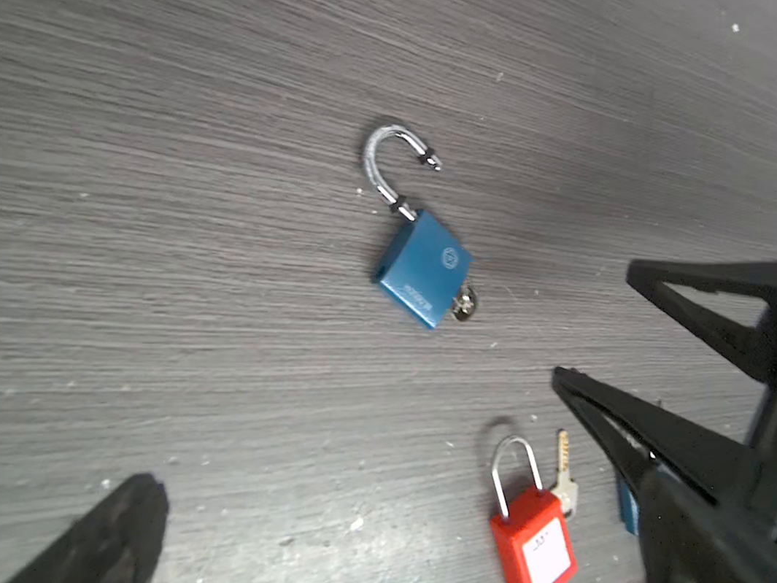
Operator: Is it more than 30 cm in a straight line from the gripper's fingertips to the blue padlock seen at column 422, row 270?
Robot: No.
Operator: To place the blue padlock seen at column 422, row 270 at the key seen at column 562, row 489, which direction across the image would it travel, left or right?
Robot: Right.
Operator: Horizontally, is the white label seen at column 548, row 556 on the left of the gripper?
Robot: No.
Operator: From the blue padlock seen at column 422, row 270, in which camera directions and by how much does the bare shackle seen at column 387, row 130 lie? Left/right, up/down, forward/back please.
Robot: Left by 1.7 cm, then up by 6.7 cm, then forward by 0.9 cm.
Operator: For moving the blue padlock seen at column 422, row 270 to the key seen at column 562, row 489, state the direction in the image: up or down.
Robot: Down.
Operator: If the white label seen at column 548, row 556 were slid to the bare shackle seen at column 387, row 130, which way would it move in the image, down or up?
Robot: Up.
